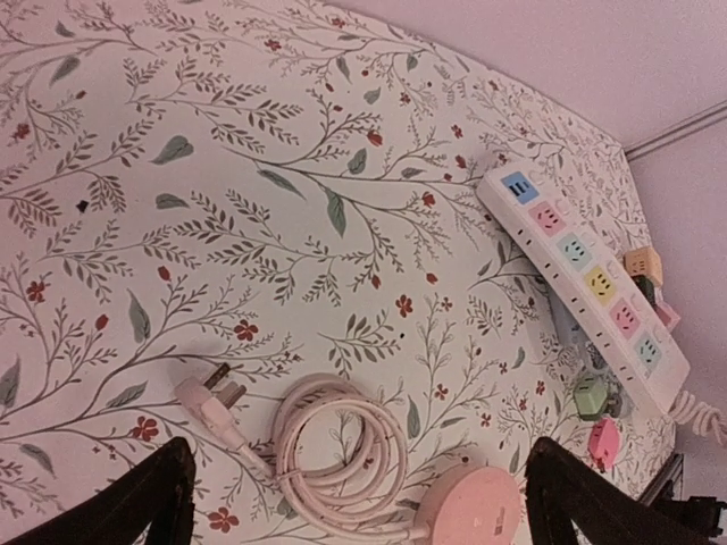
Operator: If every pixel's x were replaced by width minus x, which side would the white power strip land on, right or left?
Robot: left
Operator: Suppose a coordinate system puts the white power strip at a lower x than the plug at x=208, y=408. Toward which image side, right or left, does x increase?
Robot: left
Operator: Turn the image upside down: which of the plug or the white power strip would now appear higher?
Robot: the plug
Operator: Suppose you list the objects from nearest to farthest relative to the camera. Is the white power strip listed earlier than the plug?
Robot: no
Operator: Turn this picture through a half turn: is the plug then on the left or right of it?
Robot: right
